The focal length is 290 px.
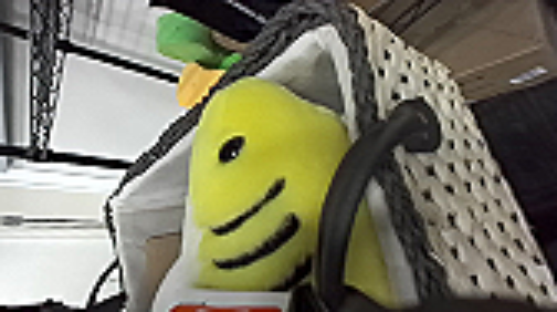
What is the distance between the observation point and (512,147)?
0.737 metres

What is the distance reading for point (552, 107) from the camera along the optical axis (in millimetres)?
689

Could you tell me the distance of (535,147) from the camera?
70.2cm

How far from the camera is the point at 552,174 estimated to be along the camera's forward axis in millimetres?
672

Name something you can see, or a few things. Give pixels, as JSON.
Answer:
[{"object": "soft yellow plush toy", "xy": [270, 200]}]
